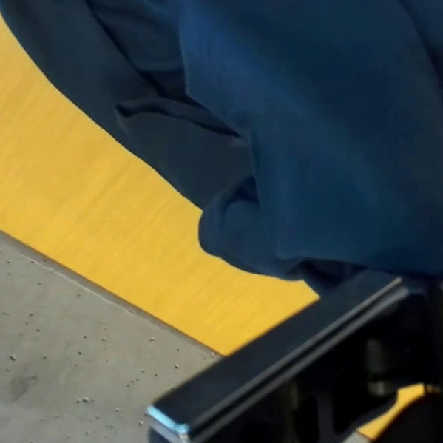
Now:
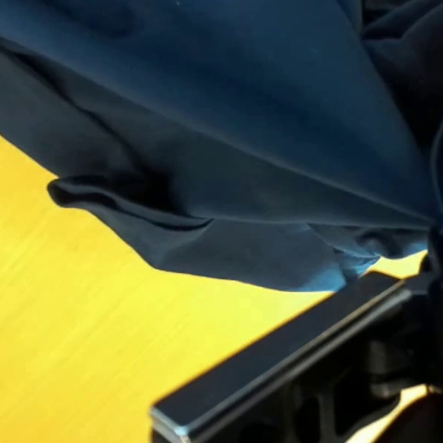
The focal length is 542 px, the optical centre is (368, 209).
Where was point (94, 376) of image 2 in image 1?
hidden
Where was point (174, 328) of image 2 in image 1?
out of view
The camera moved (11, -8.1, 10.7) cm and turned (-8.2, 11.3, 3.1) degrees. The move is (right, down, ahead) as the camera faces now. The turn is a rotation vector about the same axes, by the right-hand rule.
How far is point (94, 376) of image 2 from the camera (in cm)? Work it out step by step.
Same point in image 1: hidden, so can't triangulate
Depth ≈ 39.2 cm
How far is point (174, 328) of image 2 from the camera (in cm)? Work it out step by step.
Same point in image 1: out of view, so can't triangulate
Depth ≈ 38.5 cm
